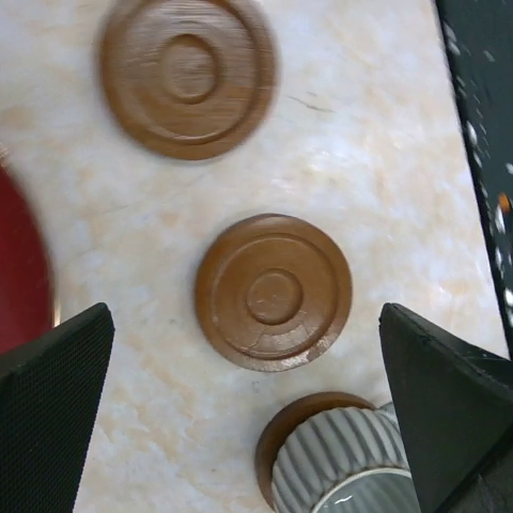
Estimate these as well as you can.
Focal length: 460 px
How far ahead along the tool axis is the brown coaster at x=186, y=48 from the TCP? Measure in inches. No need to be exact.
Approximately 8 inches.
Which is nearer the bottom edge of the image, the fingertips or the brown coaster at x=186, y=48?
The fingertips.
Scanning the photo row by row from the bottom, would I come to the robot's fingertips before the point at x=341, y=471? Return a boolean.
False.
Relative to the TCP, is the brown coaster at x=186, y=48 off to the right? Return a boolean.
false
